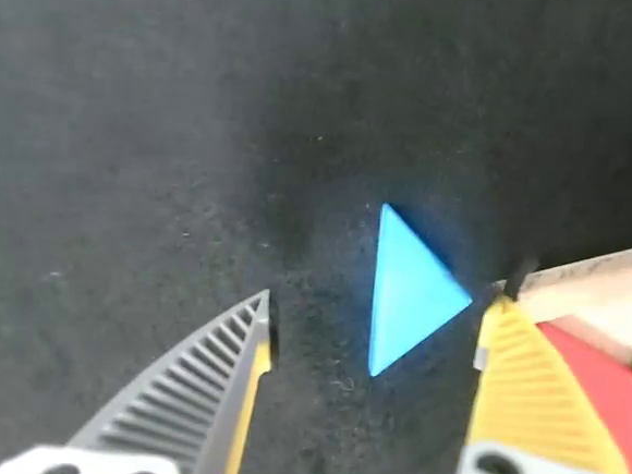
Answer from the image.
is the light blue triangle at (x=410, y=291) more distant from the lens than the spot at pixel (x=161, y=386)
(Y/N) Y
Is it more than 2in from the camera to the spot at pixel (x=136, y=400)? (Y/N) Y
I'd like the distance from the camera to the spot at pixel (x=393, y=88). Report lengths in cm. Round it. 12cm
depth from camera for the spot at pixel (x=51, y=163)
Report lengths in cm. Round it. 12cm
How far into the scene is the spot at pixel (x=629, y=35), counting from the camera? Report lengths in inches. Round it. 4in
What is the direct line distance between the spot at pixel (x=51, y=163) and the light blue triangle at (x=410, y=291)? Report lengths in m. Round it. 0.10m
